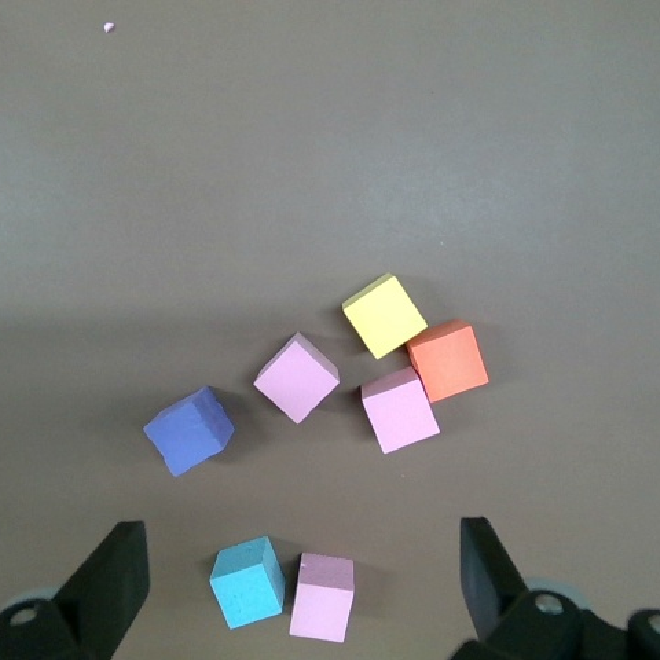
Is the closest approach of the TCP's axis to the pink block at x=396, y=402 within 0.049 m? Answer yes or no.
no
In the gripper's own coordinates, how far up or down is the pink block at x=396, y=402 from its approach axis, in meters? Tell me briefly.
Go 0.048 m down.
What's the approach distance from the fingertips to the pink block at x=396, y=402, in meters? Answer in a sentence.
The gripper's remaining advance to be level with the pink block at x=396, y=402 is 0.347 m.
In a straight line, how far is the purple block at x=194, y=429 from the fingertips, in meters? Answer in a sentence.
The Euclidean distance from the gripper fingertips to the purple block at x=194, y=429 is 0.380 m.
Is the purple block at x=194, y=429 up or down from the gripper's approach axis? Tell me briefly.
Move down.
